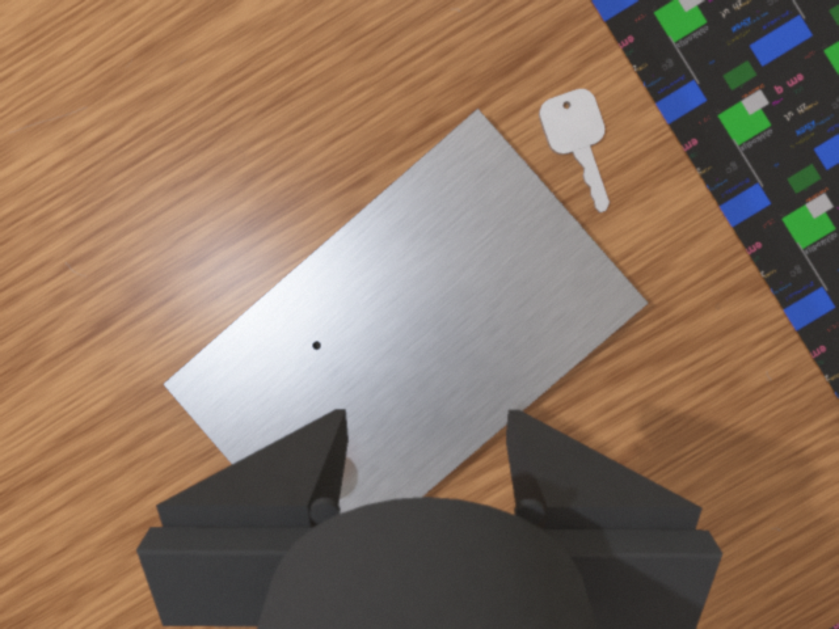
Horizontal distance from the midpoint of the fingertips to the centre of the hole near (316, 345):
56 mm
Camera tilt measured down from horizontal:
89 deg
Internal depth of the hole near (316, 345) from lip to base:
9 mm
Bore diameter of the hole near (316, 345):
5 mm
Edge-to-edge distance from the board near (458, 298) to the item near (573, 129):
15 mm
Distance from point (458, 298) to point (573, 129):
101 mm
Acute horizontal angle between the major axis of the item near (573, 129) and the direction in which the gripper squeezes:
71 deg
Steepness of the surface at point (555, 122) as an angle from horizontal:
0 deg
